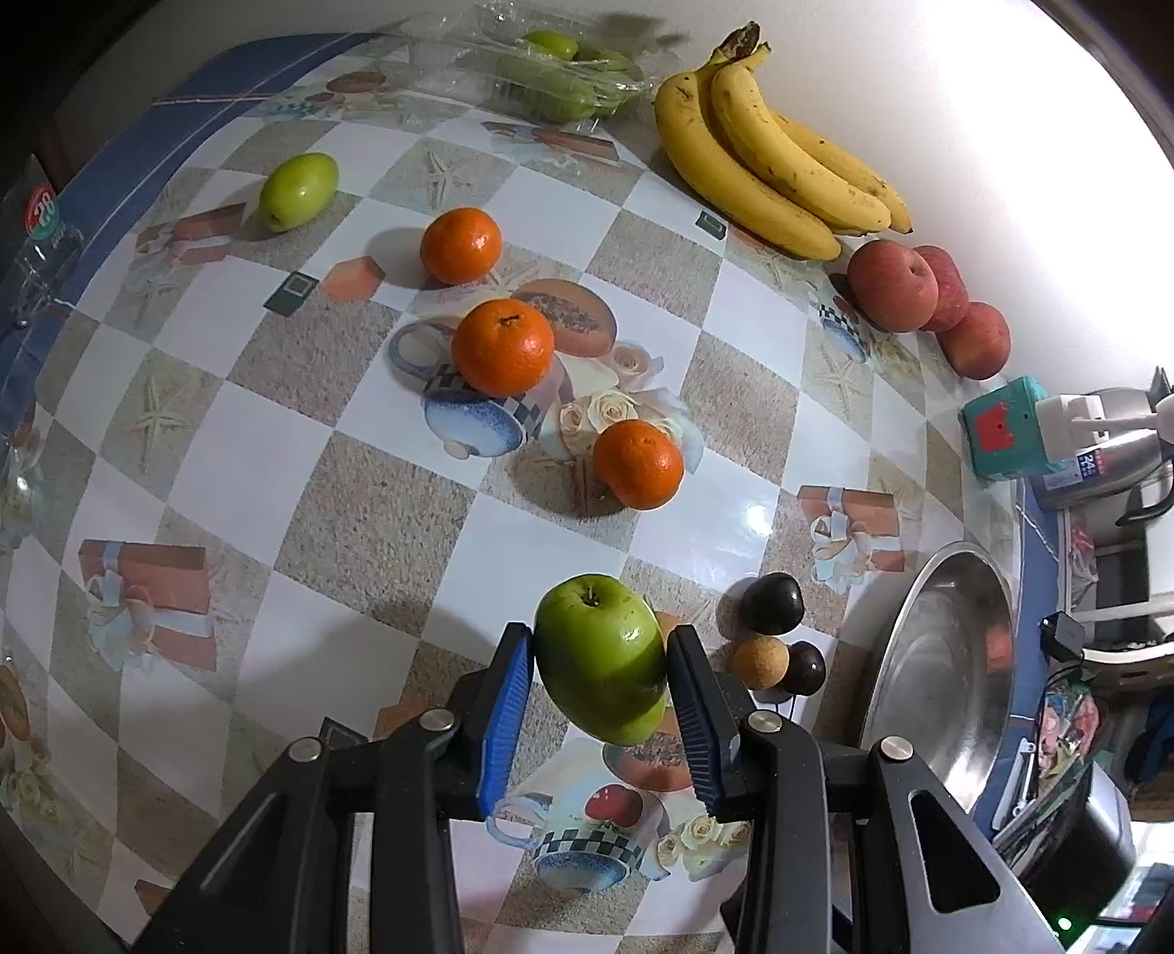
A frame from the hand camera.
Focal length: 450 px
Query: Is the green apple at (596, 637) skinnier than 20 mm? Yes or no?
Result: no
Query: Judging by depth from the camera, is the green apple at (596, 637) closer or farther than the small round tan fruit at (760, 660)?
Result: closer
